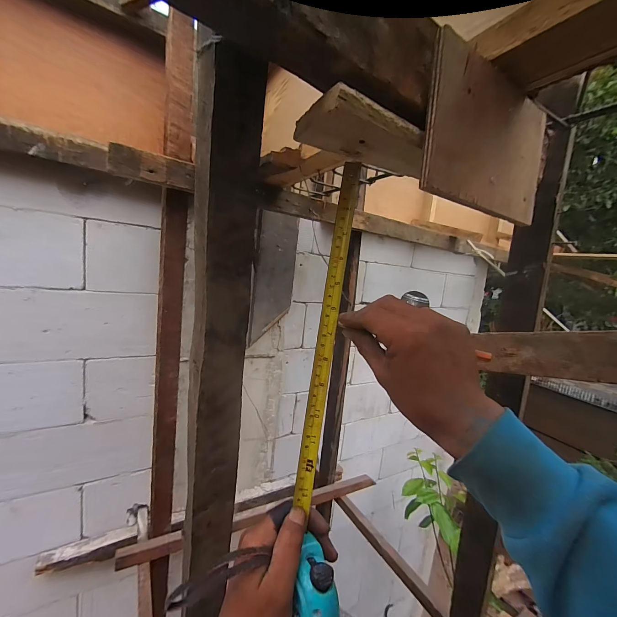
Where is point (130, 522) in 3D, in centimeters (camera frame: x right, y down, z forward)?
(-58.9, 70.9, 96.4)

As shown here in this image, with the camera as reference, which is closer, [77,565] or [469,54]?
[469,54]

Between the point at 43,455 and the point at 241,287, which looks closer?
the point at 241,287

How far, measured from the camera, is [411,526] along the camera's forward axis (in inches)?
76.25

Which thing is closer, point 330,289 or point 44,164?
point 330,289

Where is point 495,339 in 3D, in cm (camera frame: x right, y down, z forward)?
(34.0, 5.6, 53.1)

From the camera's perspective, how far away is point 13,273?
2.496 feet

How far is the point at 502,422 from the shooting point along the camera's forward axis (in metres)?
0.202

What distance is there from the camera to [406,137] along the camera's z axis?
253 millimetres

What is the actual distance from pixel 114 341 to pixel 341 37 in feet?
3.126

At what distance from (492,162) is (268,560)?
1.410 ft

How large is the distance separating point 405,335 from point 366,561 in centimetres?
221.4

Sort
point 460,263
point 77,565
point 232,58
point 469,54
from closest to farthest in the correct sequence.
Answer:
point 232,58
point 469,54
point 77,565
point 460,263

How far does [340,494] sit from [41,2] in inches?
67.11

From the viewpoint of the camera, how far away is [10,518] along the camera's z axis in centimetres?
80.8

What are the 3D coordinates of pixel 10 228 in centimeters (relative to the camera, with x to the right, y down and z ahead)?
(-76.4, -20.5, 74.8)

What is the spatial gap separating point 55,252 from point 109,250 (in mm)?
124

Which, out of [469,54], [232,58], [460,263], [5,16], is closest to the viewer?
[232,58]

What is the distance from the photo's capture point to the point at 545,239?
56.3cm

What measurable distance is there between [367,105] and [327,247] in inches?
38.23

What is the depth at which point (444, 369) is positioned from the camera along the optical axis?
20.4 cm

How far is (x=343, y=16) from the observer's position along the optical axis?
0.202m

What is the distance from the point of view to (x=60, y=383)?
82.0cm
